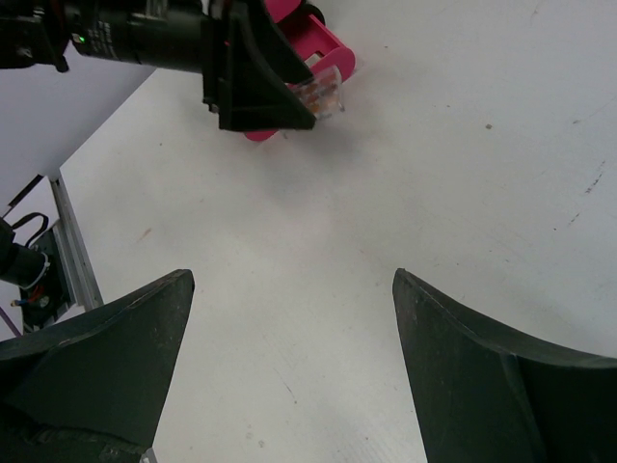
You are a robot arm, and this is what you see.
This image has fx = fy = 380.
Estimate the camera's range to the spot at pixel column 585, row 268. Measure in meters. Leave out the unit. 0.288
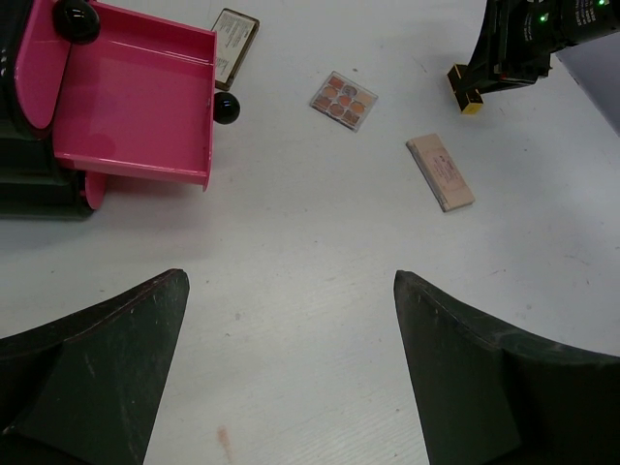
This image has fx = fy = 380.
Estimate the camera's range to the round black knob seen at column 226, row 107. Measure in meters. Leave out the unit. 0.354
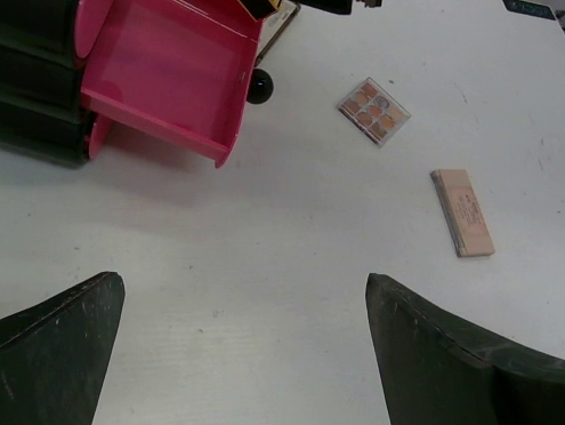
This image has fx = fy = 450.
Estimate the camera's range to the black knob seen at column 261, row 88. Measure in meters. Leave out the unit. 0.390
